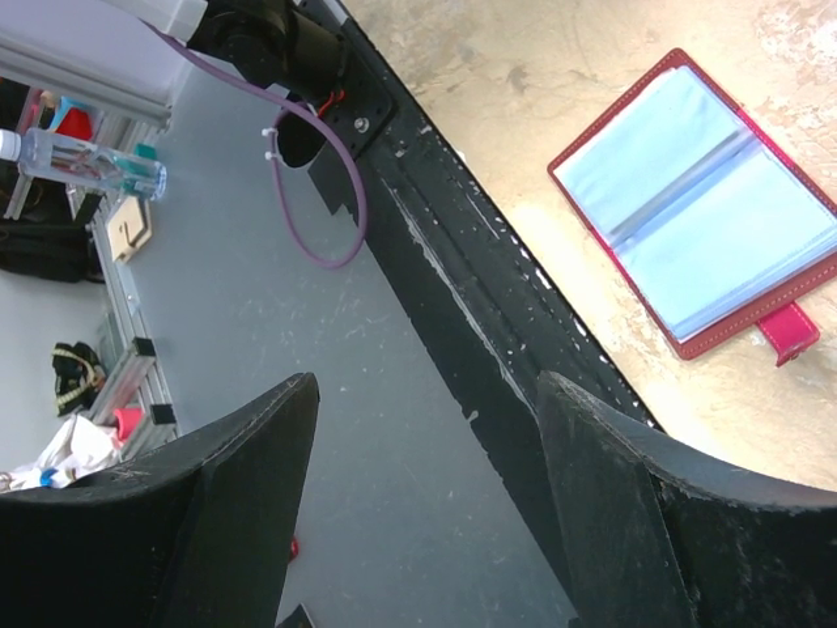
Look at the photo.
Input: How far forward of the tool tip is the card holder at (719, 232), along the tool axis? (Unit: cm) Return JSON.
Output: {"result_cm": 13.4}
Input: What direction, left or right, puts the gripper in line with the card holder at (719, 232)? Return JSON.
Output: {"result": "right"}
